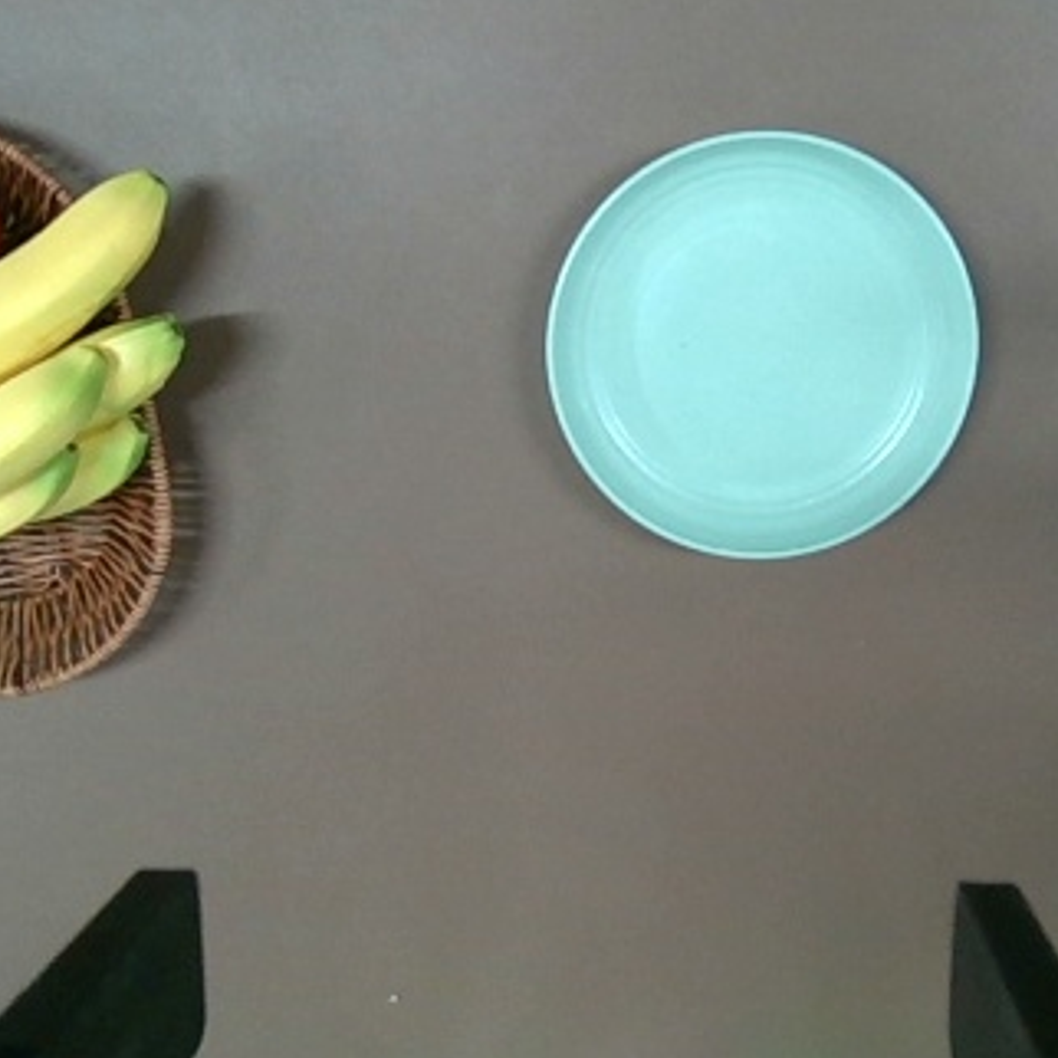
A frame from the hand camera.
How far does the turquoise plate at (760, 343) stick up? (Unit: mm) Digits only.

18

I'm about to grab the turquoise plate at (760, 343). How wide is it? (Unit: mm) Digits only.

200

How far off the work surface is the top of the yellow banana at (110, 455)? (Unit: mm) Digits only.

61

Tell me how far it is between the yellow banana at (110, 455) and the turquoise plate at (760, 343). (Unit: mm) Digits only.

302

